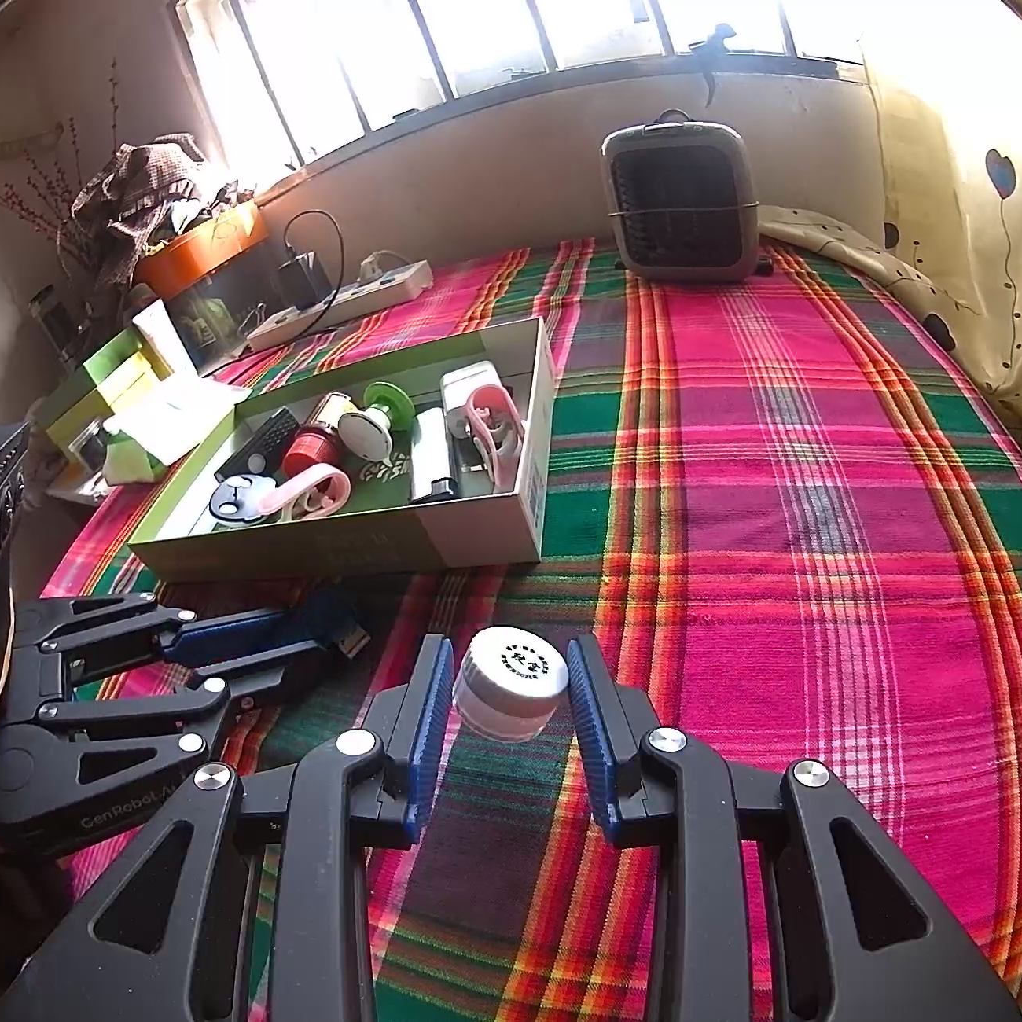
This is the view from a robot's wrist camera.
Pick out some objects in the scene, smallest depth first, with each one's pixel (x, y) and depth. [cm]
- green cardboard box: [376, 531]; 18.0 cm
- pink hair clip: [496, 425]; 22.2 cm
- pink hair clip: [321, 490]; 23.8 cm
- gray portable heater: [681, 195]; 27.8 cm
- black remote control: [262, 454]; 28.0 cm
- white power strip: [400, 285]; 46.8 cm
- black power adapter: [303, 282]; 50.2 cm
- orange container: [196, 253]; 52.1 cm

